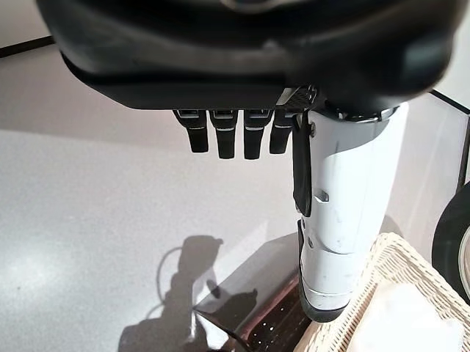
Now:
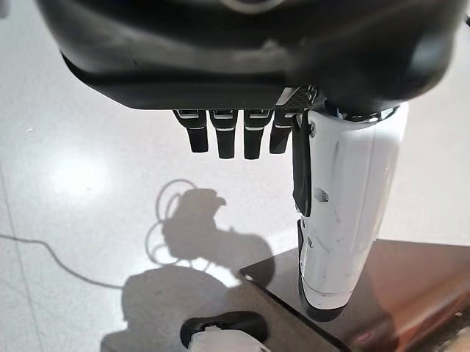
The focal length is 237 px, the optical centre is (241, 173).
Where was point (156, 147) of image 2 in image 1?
[81, 223]
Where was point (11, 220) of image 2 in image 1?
out of view
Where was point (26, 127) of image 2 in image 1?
out of view
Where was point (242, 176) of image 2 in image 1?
[172, 222]
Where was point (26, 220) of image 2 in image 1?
out of view
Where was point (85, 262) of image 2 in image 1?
out of view
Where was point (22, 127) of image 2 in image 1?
out of view
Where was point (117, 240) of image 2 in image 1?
[61, 328]
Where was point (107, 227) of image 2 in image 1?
[47, 319]
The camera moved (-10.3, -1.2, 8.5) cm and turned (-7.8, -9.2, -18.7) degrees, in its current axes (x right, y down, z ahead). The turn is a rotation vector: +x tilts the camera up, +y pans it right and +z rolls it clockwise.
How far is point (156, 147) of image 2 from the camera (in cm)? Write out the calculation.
Match in image 1: (81, 223)
Lens distortion: small
With the camera's turn undone = (81, 223) rotated by (7.8, 9.2, 18.7) degrees = (130, 145)
Parallax in x = 130 - 156 = -26 px
Pixels from centre = 130 - 241 = -111 px
Depth = (focal length * move right - pixels from centre * move ahead) / parallax = (237 * (-10.3) - (-111) * 8.5) / (-26) = (-2441.1 - (-943.5)) / (-26) = -1497.6 / (-26) = 57.6 cm
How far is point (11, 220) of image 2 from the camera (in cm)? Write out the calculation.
Match in image 1: out of view, so can't triangulate
Depth by eye: about 46.6 cm
